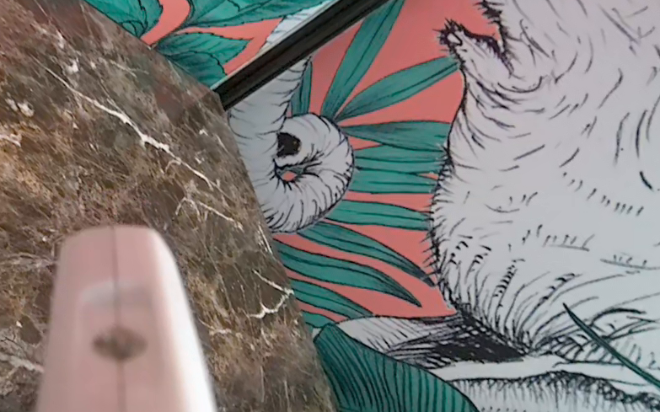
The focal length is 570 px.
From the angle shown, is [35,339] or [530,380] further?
[530,380]

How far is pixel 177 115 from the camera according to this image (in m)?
0.668

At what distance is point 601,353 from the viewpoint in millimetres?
755

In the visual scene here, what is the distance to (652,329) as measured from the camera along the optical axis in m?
0.748

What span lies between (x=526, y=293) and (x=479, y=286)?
49 millimetres

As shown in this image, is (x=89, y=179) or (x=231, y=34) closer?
(x=89, y=179)

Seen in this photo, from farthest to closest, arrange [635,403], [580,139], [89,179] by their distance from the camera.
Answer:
[580,139]
[635,403]
[89,179]

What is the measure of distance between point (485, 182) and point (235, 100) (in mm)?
365

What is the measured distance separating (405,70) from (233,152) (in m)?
0.250

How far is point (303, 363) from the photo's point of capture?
2.288ft

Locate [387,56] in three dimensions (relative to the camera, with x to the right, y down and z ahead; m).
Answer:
(0.063, -0.187, 0.877)

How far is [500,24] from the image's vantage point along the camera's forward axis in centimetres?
84.4

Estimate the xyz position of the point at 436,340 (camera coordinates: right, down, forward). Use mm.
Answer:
(124, 164, 800)

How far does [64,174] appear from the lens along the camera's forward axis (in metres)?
0.394

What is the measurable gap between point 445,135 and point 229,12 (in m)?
0.316

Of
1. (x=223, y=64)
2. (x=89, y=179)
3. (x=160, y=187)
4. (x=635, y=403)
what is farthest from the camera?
(x=223, y=64)

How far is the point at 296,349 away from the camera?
2.289 ft

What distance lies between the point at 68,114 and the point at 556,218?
58.1 cm

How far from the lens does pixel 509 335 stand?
782 mm

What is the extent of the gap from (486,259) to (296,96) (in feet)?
1.104

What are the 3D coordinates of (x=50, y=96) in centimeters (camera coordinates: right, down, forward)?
(-21.8, -8.5, 42.1)

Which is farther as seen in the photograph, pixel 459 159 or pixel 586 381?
pixel 459 159

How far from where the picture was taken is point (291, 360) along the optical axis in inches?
26.29
